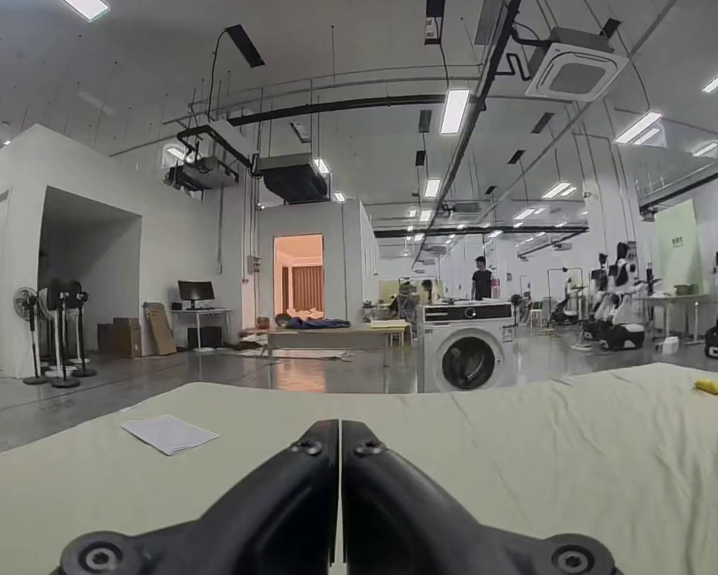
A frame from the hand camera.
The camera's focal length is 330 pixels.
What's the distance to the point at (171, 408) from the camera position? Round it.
85 cm.
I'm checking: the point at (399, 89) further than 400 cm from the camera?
Yes.
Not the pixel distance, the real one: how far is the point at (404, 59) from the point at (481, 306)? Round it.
547 cm.
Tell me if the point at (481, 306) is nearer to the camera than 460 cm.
Yes.
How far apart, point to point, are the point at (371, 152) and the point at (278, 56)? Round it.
441 cm.
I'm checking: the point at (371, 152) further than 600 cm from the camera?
Yes.
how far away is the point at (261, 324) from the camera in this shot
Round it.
201 cm.
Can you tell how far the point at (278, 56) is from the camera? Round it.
506 cm.
